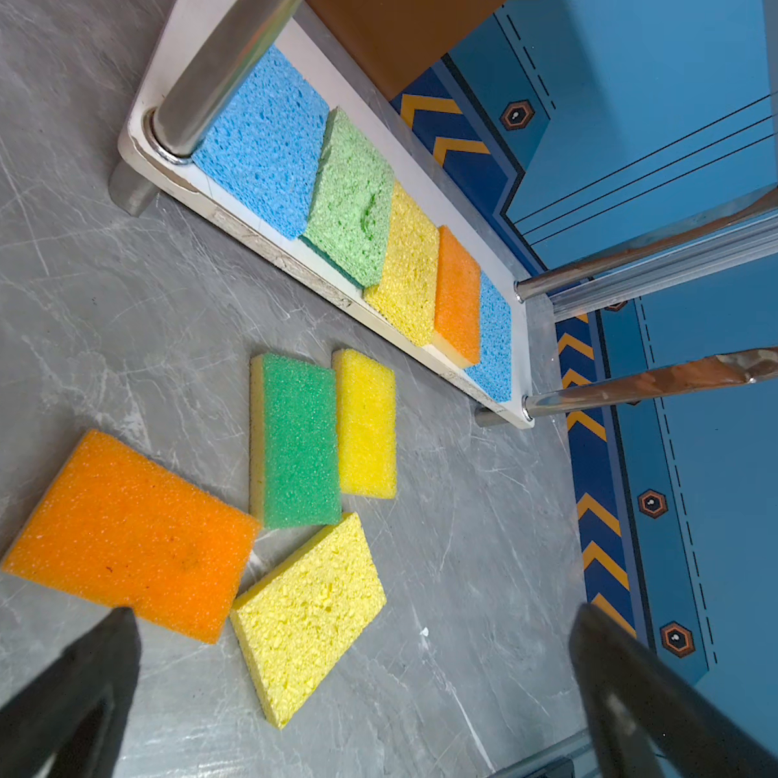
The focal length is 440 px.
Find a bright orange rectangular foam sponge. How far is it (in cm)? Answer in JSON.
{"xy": [128, 539], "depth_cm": 22.6}
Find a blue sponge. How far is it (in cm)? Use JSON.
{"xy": [491, 371], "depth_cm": 44.8}
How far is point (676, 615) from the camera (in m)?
0.702
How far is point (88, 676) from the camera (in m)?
0.075
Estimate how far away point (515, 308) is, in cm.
57.9
